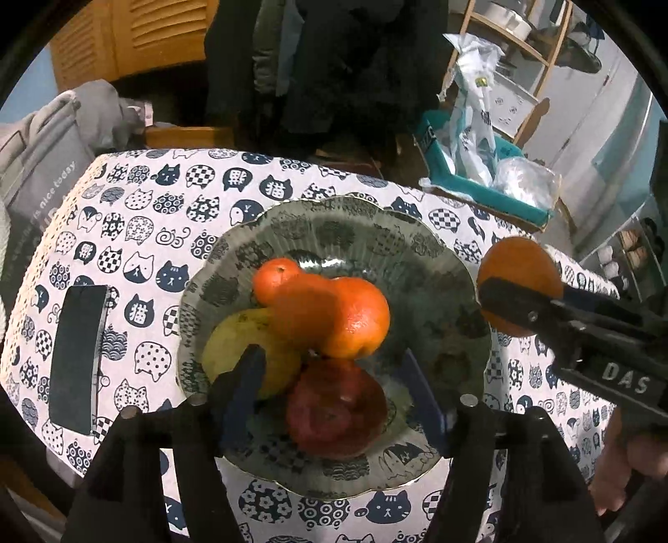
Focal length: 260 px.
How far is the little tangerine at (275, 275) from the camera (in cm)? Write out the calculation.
True span ~ 4.2 cm
Edges: (255, 295), (291, 260)
Apparent span = sqrt((291 - 255)**2 + (295 - 260)**2) = 50 px
Depth = focal length * true span / apparent span = 260 * 4.2 / 50 = 21.8 cm
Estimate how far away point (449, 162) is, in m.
0.461
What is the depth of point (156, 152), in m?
0.267
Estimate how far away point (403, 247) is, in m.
0.244
